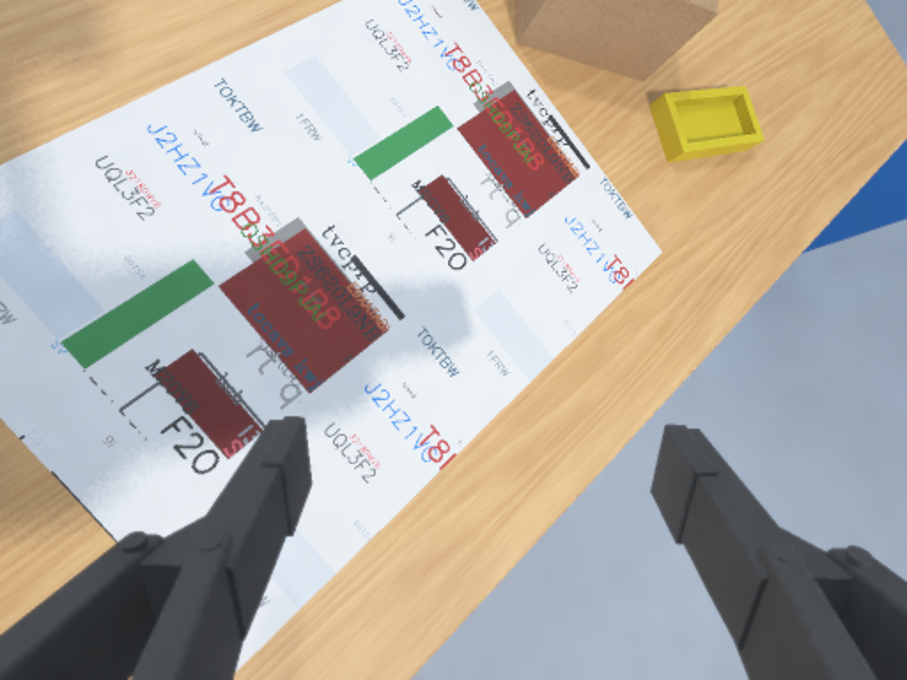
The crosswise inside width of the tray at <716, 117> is 2.7 cm.
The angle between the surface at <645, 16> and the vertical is 0°.
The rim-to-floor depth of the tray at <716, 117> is 0.8 cm.
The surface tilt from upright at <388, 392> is 90°.
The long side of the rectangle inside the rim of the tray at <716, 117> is 6.0 cm.
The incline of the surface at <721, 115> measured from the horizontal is 0°.
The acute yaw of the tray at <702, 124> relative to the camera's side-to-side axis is 18°.
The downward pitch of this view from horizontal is 68°.
